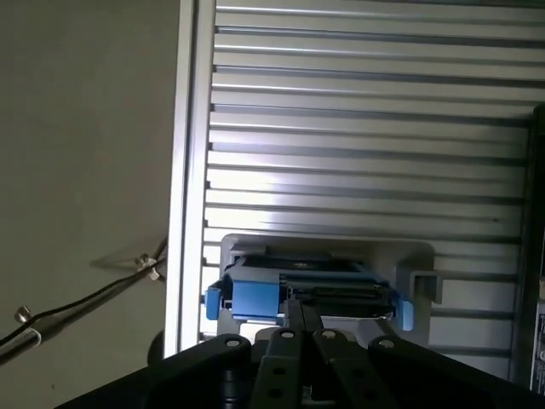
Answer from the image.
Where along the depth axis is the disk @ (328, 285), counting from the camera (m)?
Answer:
0.209
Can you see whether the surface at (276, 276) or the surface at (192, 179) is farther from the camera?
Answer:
surface at (192, 179)
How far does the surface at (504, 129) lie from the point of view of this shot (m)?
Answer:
0.346
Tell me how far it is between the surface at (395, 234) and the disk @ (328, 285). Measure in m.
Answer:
0.171
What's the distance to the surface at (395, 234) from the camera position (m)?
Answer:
0.351
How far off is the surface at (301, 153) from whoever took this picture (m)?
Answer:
0.354
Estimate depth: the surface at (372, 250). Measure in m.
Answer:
0.351
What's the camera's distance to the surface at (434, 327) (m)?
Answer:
0.350
